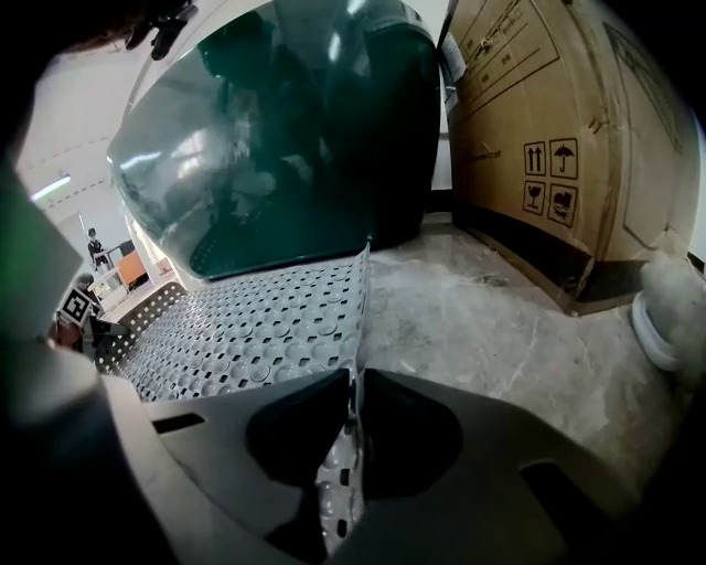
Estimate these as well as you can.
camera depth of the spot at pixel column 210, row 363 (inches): 5.9
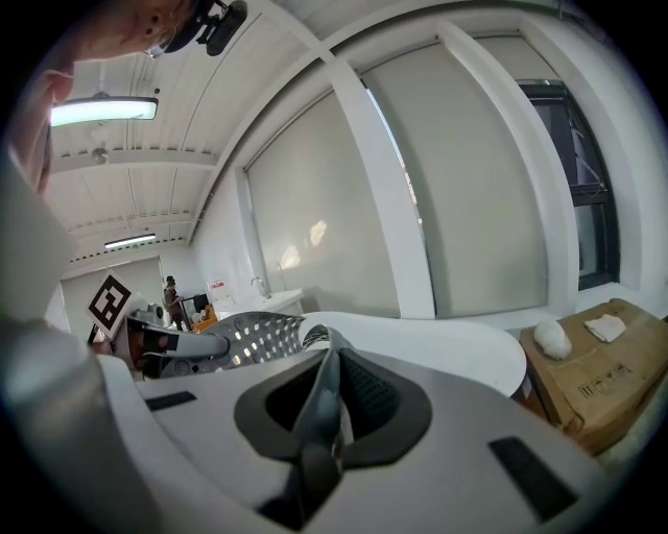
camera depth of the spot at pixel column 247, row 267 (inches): 72.7
